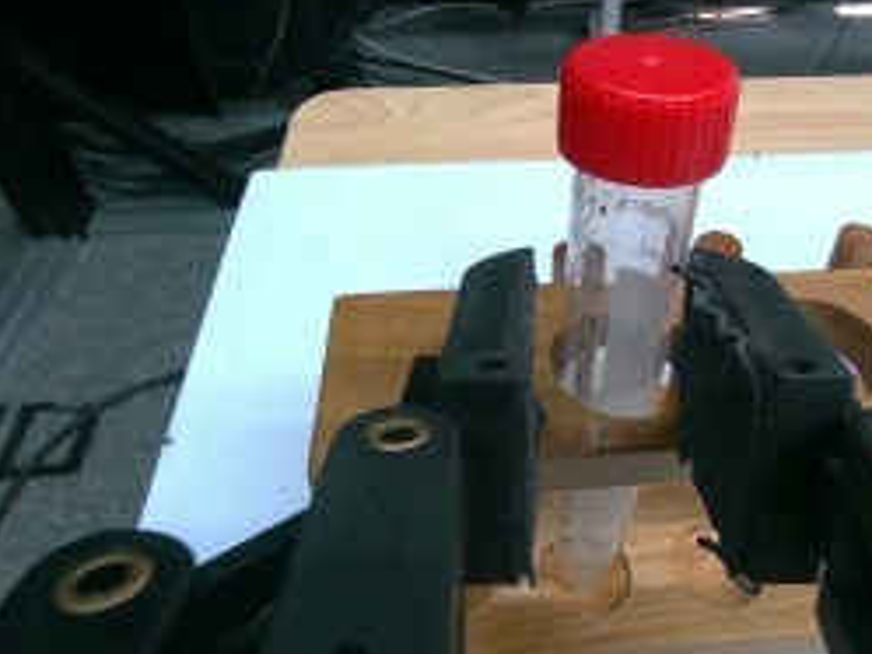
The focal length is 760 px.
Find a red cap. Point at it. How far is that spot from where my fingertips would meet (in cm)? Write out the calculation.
Where the fingertips would meet: pixel (604, 341), depth ~ 11.4 cm
Red cap: pixel (649, 89), depth ~ 7.4 cm
Forward = object depth - fingertip depth = 7.4 - 11.4 = -4.0 cm
Right of the fingertips ~ 0.1 cm
Down from the fingertips ~ -2.7 cm
Total distance = sqrt(forward**2 + right**2 + down**2) = sqrt((-4.0)**2 + 0.1**2 + (-2.7)**2) = 4.8 cm
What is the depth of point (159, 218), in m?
1.246
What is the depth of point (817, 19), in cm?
178.3
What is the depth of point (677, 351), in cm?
9.6
